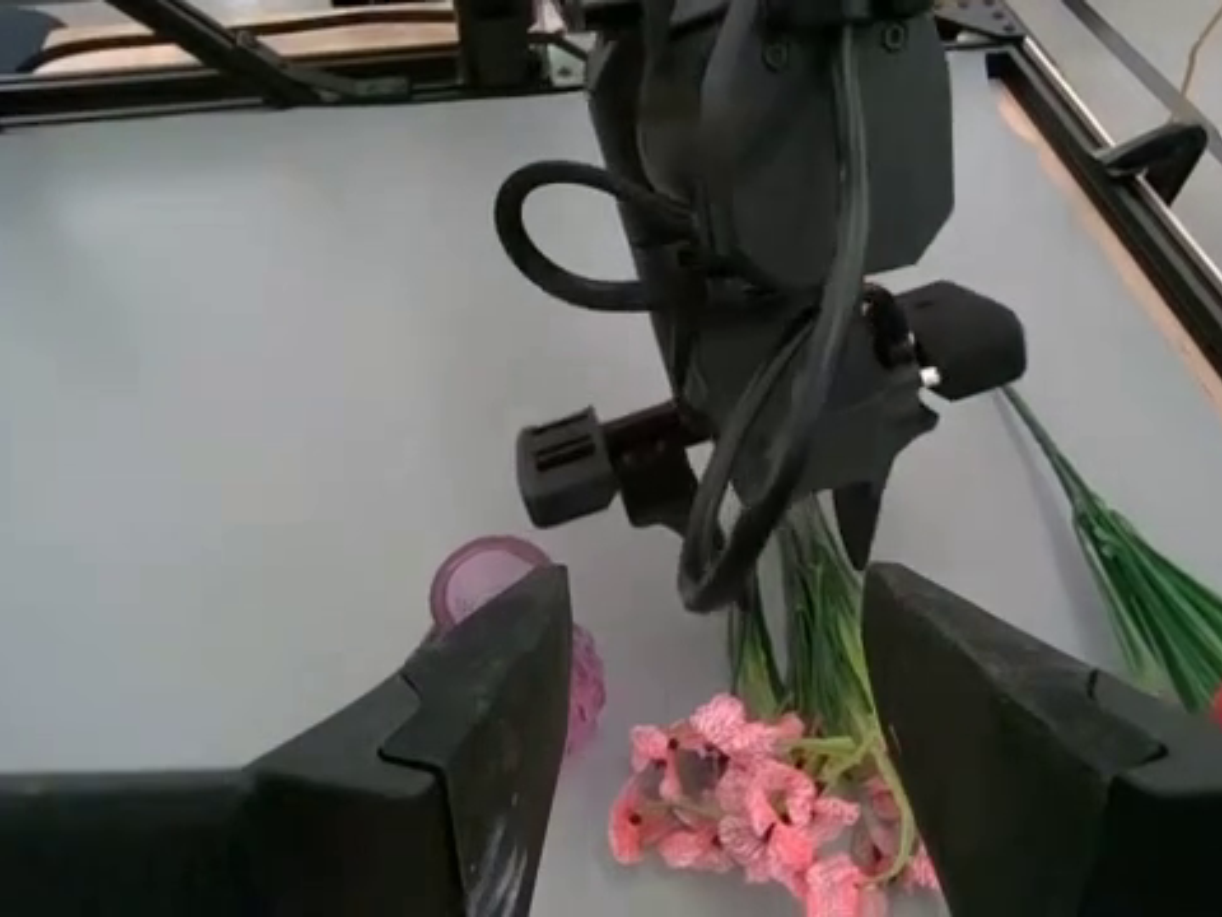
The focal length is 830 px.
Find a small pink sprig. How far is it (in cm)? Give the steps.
Location: (721, 806)
Edges: (635, 767), (897, 842)
Apparent span = √((897 − 635)² + (842 − 767)²) = 273 px
Real span ≈ 9.7 cm
Depth = focal length × real span ÷ apparent span = 830 × 9.7 ÷ 273 = 29.5 cm
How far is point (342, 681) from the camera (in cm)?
33.9
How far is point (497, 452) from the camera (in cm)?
40.8
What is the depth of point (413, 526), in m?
0.383
